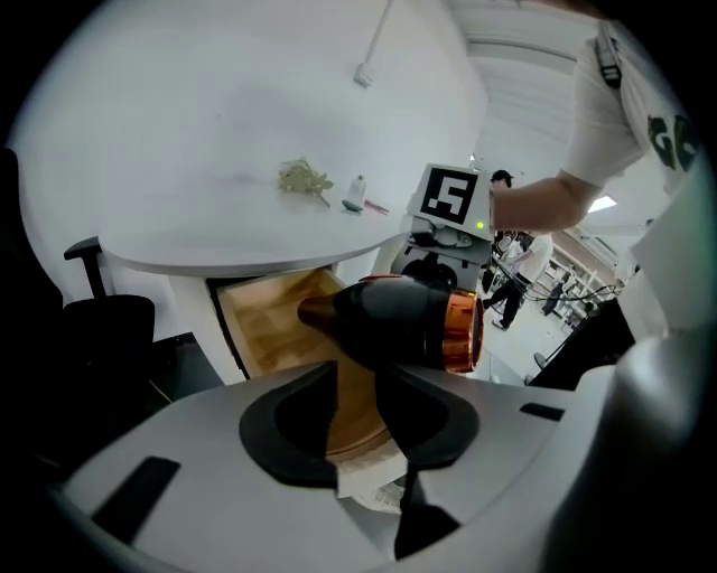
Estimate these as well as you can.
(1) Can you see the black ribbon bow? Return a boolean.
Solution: False
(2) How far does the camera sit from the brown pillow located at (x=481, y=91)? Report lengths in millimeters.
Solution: Not in this picture
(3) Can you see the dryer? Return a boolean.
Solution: True
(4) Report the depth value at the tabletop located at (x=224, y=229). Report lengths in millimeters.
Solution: About 147 millimeters
